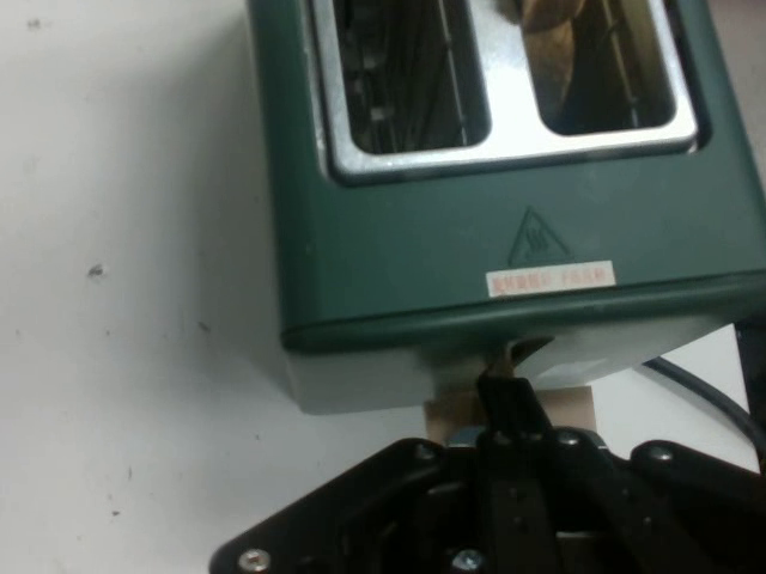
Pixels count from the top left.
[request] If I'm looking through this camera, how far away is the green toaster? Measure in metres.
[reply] around 0.184 m
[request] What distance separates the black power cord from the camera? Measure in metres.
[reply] around 0.339 m
